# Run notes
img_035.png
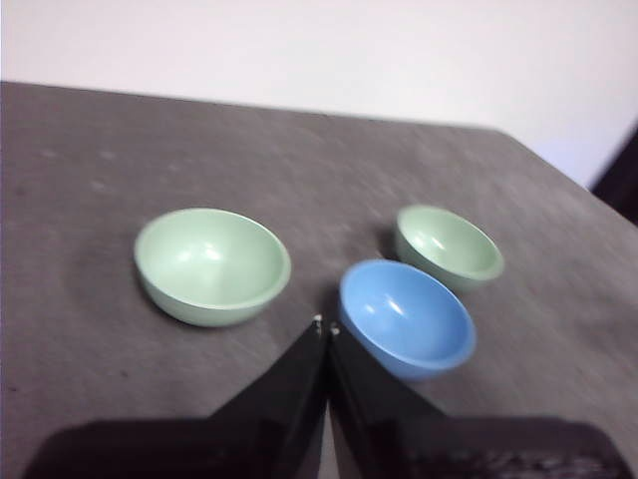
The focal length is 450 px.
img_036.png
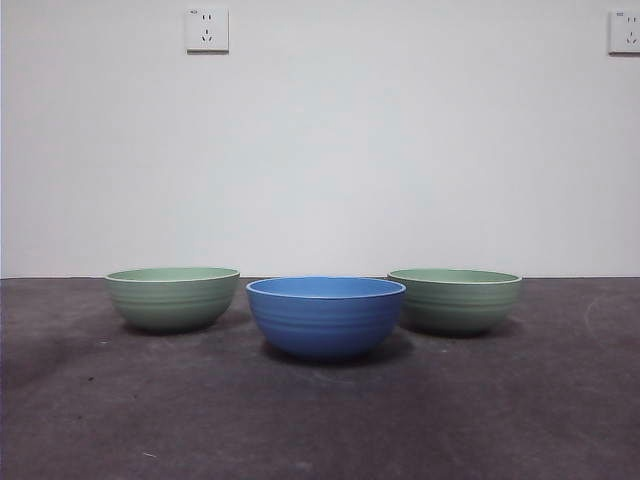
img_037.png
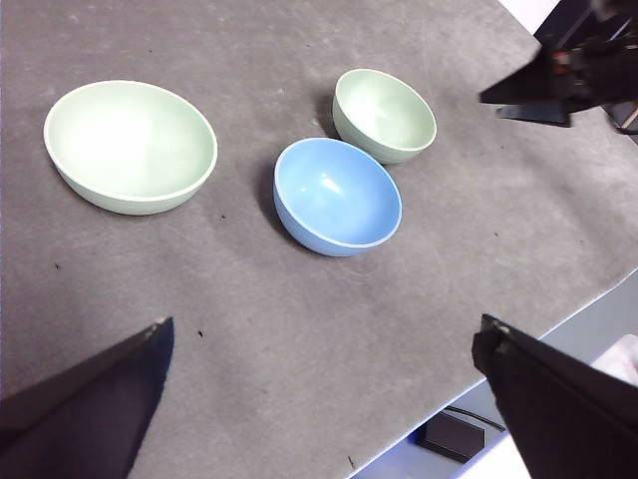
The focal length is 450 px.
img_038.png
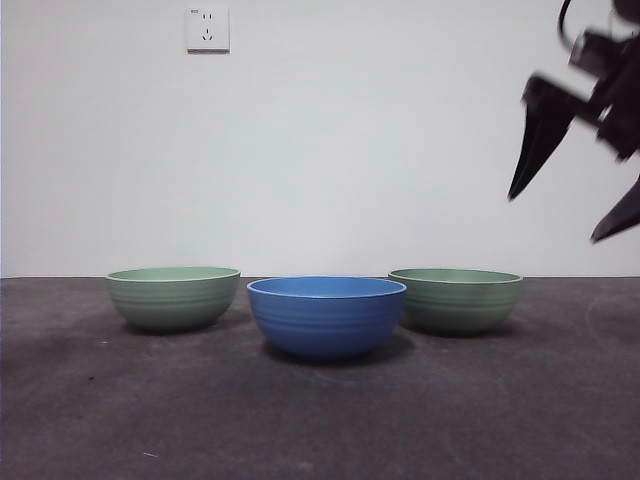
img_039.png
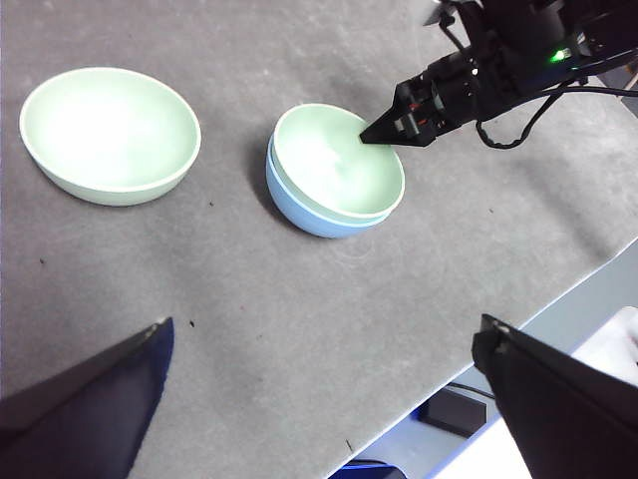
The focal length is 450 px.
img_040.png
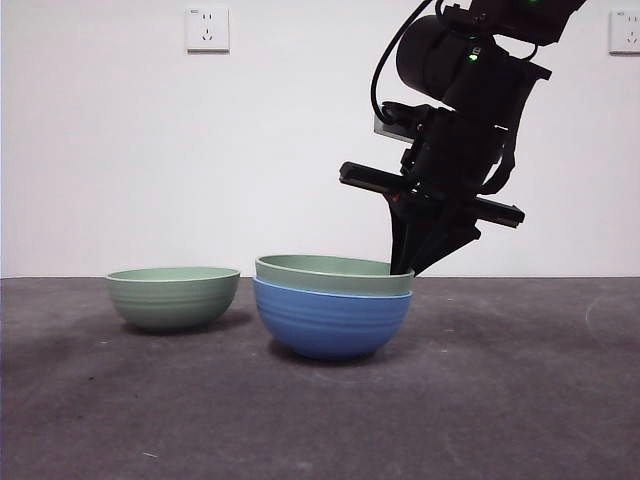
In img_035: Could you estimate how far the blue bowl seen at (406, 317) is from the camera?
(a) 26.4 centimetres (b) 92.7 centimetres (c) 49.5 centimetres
c
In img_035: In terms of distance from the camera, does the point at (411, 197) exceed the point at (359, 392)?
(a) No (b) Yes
b
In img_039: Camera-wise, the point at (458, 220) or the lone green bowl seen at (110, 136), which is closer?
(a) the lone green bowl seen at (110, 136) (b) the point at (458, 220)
a
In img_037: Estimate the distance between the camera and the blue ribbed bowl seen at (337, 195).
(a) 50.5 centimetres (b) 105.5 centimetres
a
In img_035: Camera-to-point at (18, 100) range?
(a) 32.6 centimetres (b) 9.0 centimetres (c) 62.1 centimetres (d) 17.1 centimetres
c
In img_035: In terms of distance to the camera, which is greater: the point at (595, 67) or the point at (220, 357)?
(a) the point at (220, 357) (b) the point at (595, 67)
b
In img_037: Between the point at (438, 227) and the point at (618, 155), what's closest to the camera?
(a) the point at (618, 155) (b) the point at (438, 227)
b
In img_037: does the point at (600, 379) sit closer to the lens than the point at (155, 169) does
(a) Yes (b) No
a
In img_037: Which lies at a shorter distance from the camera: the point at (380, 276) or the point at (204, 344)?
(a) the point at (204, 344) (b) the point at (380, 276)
a
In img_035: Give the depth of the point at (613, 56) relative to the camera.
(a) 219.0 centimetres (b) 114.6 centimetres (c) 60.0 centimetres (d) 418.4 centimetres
b
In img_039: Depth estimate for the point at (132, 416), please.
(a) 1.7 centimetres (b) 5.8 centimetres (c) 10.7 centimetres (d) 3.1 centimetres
c
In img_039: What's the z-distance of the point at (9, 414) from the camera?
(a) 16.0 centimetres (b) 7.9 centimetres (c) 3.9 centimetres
b
